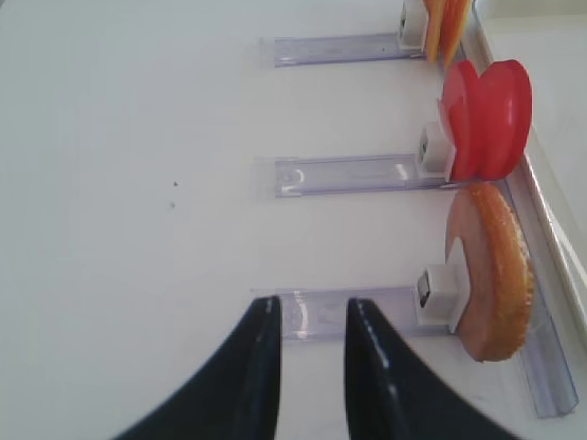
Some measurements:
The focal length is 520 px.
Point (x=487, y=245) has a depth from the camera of 24.8 cm.
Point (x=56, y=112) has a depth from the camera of 45.6 cm.
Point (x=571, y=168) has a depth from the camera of 38.4 cm.
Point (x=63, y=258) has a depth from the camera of 37.3 cm.
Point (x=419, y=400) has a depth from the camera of 7.7 cm.
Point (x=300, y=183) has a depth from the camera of 39.5 cm.
